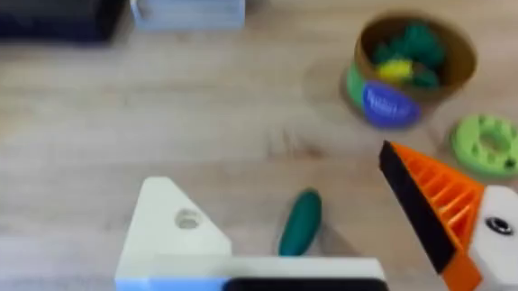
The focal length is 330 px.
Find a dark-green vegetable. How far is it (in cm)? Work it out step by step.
Location: (301, 221)
Opposite edges: (288, 218), (317, 230)
Size in pixels = √((317 − 288)² + (230 − 218)²) = 31 px
True size ≈ 3.4 cm
Depth = focal length × true size / size in pixels = 330 × 3.4 / 31 = 36.2 cm
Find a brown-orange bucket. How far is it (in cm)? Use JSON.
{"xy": [407, 61], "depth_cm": 38.1}
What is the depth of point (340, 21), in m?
0.563
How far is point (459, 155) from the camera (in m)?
0.421
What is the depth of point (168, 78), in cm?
50.1
